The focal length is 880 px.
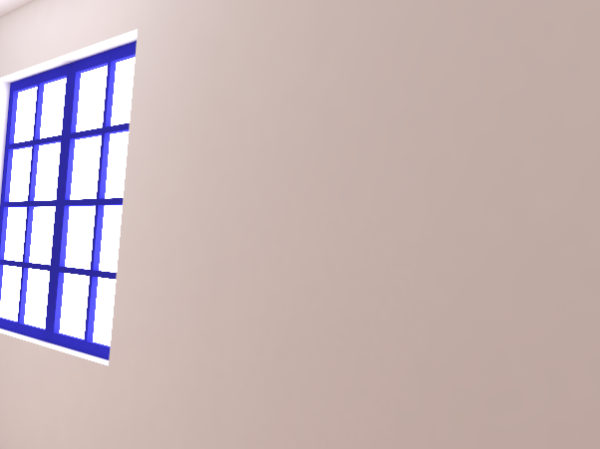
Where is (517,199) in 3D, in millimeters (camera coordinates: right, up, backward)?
(514, 57, -2156)

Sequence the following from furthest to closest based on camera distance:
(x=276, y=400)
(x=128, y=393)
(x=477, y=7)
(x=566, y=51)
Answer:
(x=128, y=393) > (x=276, y=400) > (x=477, y=7) > (x=566, y=51)

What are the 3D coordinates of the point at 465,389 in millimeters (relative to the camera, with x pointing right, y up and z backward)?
(410, -411, -2206)

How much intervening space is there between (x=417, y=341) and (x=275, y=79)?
3.51 feet

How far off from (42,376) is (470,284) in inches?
104

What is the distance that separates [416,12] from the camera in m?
2.49

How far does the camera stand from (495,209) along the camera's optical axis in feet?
7.22

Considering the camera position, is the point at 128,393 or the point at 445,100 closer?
the point at 445,100

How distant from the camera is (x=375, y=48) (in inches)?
102

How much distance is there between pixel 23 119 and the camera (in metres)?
5.18

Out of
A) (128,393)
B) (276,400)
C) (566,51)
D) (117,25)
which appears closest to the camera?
(566,51)

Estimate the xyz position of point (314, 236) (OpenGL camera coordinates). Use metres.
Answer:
(0.04, -0.04, -2.72)

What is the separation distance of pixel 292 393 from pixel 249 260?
0.50 metres

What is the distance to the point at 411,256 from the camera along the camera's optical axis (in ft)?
7.87

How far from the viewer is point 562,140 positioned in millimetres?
2079

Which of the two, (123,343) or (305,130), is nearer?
(305,130)

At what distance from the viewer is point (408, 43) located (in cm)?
250

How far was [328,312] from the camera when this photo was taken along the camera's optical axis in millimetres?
2629

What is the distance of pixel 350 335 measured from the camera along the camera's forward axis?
100 inches

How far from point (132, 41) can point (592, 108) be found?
96.4 inches

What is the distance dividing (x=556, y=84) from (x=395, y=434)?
3.21ft

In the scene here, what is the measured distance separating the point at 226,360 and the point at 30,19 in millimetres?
2615

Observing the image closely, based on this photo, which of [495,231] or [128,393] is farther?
[128,393]
